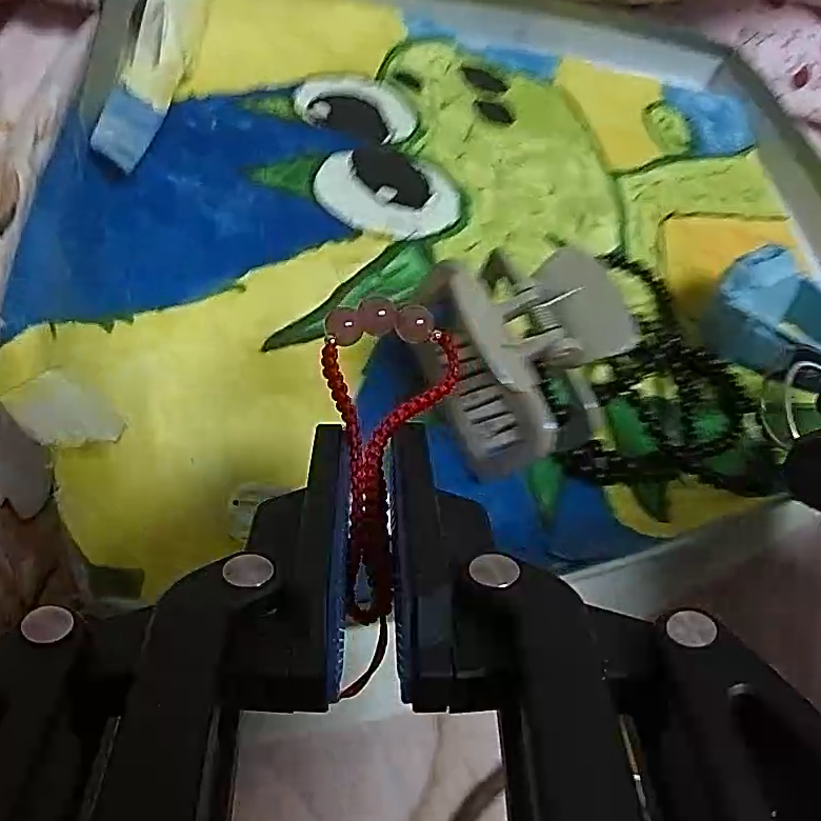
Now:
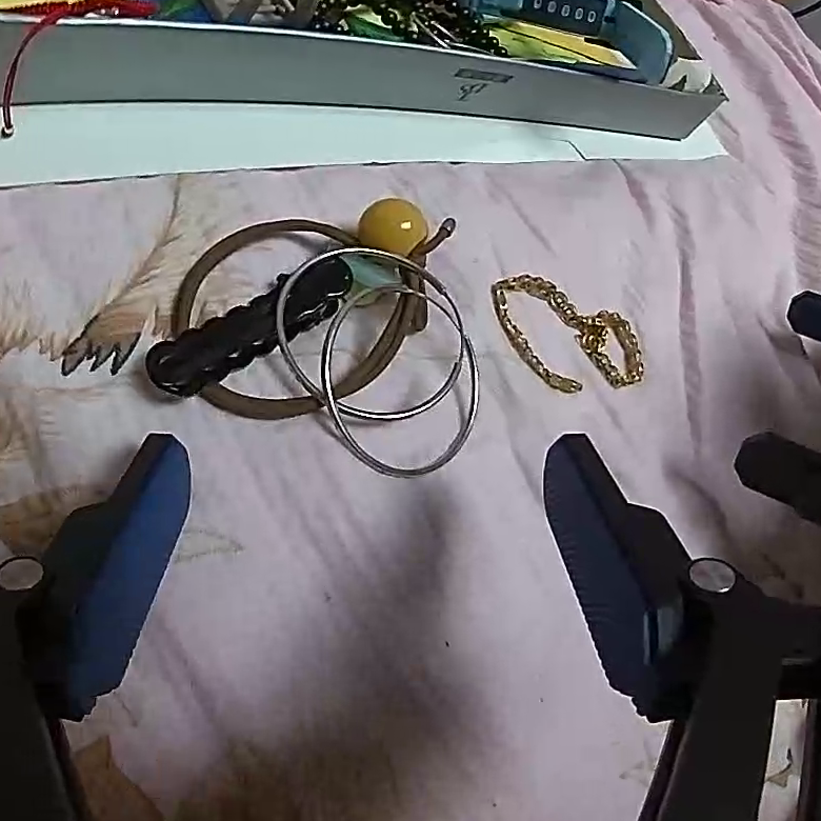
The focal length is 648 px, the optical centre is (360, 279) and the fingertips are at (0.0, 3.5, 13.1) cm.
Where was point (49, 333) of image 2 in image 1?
out of view
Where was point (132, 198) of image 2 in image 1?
[391, 739]
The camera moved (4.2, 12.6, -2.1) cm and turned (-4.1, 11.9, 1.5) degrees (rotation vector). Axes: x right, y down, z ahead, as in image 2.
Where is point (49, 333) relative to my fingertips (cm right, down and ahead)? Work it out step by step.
In image 1: out of view, so can't triangulate
Depth by eye ≈ 12.9 cm
Right of the camera ≈ -6.8 cm
Down from the camera ≈ 1.2 cm
Offset = (right, down, depth) - fingertips = (-6.8, 1.2, 12.9) - (0.0, 3.5, 13.1) = (-6.8, -2.3, -0.2) cm
If I closed now, would that point be between the fingertips? no
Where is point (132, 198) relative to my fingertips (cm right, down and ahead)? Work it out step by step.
In image 1: (391, 739)
Lens distortion: too large to triangulate
Depth by eye ≈ 15.8 cm
Right of the camera ≈ -5.9 cm
Down from the camera ≈ -2.1 cm
Offset = (right, down, depth) - fingertips = (-5.9, -2.1, 15.8) - (0.0, 3.5, 13.1) = (-5.9, -5.6, 2.7) cm
If I closed now, would that point be between the fingertips? no
